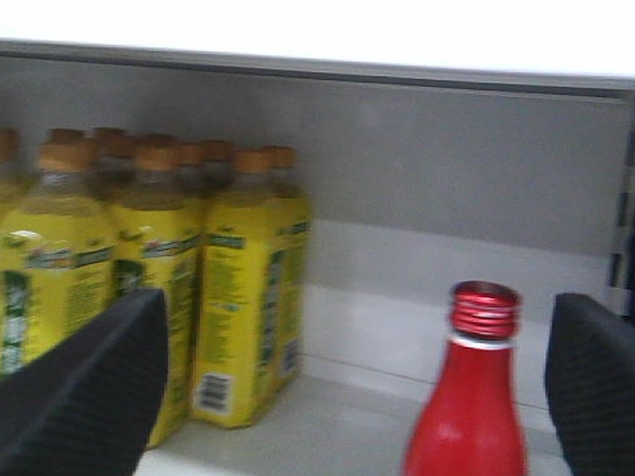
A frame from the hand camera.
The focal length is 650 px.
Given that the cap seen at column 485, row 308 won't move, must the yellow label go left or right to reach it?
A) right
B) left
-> A
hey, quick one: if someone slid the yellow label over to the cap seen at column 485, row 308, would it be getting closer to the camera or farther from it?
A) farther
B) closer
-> B
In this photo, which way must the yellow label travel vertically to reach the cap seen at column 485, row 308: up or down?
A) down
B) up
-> B
